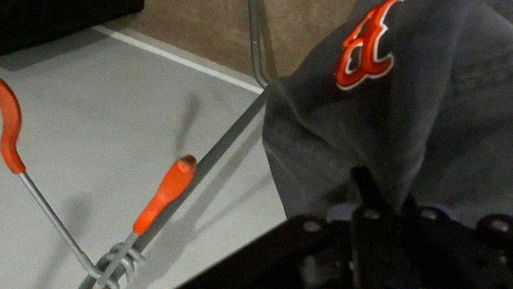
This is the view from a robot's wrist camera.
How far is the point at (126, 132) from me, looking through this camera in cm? 118.5
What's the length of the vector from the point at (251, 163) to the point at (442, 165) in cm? 106.3
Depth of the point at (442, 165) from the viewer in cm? 14.2
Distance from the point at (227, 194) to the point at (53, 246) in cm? 39.2
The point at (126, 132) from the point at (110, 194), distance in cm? 24.8
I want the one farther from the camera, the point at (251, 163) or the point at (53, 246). point at (251, 163)
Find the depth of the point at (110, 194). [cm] 98.3
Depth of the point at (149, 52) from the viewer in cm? 160.7
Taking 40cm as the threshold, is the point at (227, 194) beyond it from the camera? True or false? True
